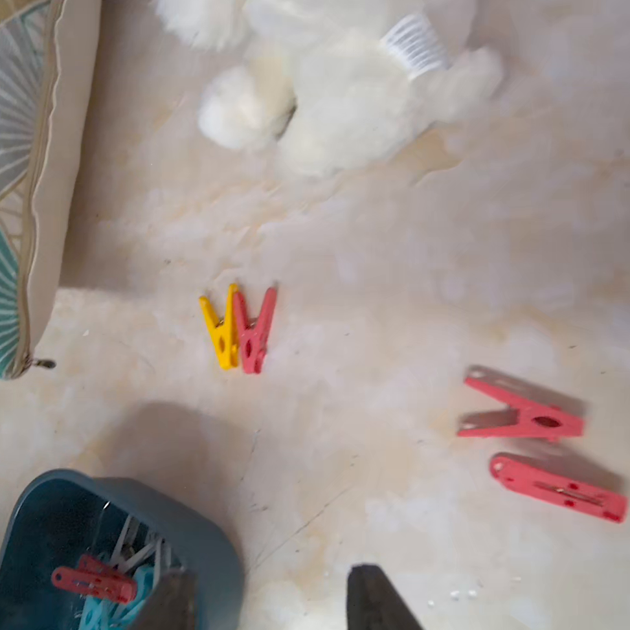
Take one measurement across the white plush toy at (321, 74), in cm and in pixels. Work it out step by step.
Real size: about 16.2 cm
Opposite edges: (221, 74), (502, 74)
Apparent size = 502 - 221 = 281 px
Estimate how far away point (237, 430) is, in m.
0.301
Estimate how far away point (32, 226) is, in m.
0.291
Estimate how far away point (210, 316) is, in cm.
31.5
